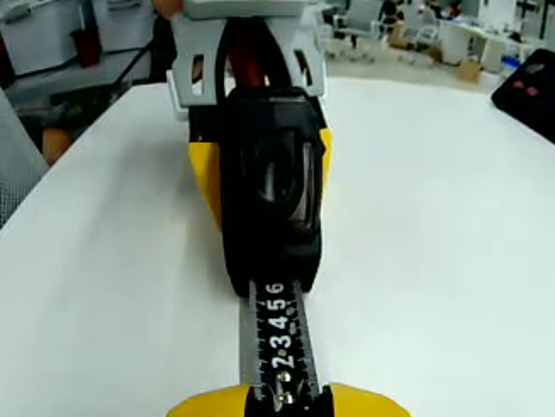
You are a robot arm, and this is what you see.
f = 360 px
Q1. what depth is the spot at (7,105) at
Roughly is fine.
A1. Roughly 10 inches

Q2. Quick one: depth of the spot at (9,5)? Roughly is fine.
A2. Roughly 35 inches

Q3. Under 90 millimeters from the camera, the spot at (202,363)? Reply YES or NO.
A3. NO

